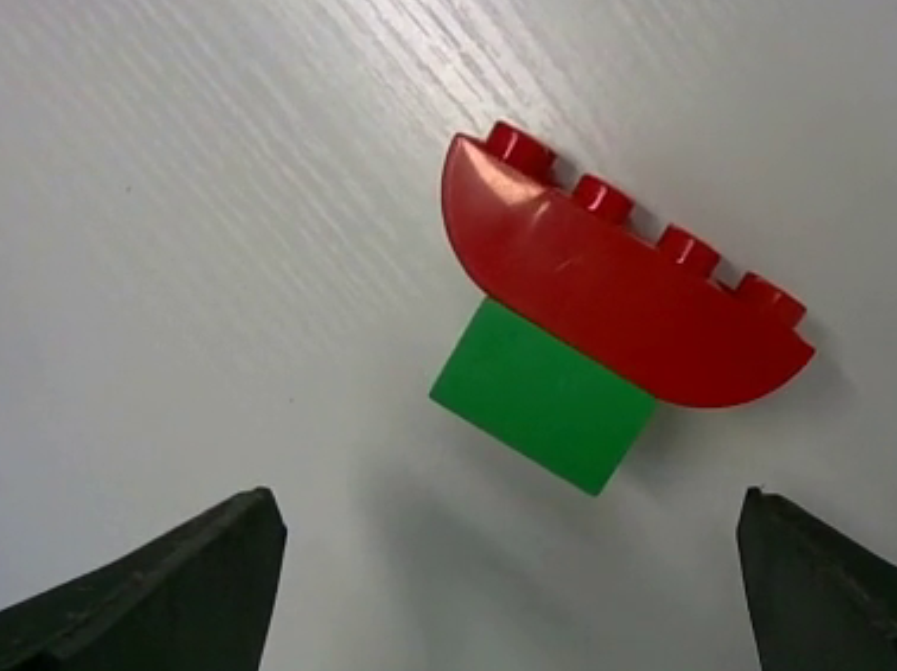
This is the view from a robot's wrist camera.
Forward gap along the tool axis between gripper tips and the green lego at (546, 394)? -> Around 1.4 cm
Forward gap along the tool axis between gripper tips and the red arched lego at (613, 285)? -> Around 2.4 cm
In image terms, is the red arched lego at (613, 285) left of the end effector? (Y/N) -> N
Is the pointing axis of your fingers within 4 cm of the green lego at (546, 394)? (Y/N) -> Y
